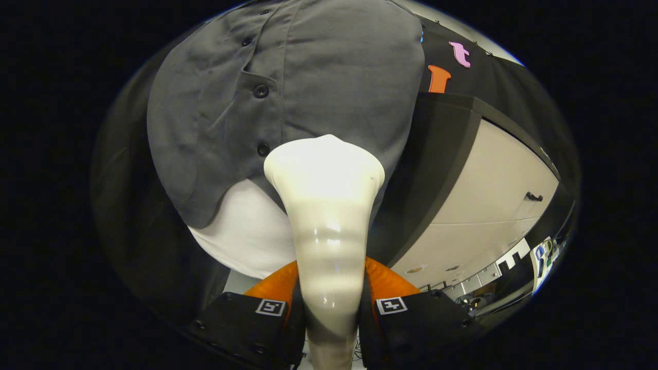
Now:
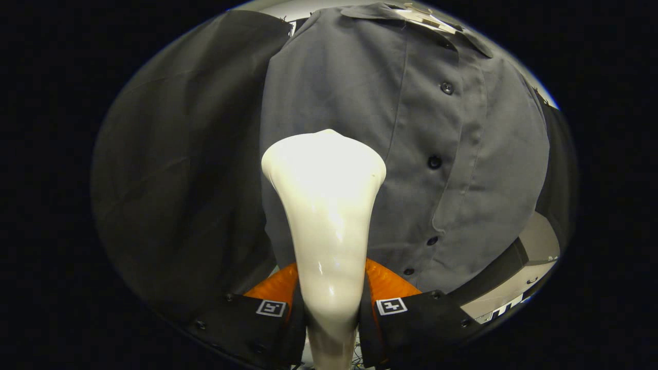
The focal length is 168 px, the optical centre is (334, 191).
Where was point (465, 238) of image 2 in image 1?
[326, 89]
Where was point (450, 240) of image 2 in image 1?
[301, 96]
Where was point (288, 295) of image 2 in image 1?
on the gripper
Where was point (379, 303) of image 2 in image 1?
on the gripper
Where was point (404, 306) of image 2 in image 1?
on the gripper
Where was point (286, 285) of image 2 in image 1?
on the gripper
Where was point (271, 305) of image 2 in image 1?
on the gripper
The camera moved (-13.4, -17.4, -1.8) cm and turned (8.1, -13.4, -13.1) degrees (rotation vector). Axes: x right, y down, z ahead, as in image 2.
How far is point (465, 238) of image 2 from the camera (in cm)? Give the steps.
In image 1: (326, 89)
Lens distortion: too large to triangulate
Estimated depth: about 17.7 cm
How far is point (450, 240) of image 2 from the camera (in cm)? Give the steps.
In image 1: (301, 96)
Lens distortion: too large to triangulate
Estimated depth: about 18.5 cm
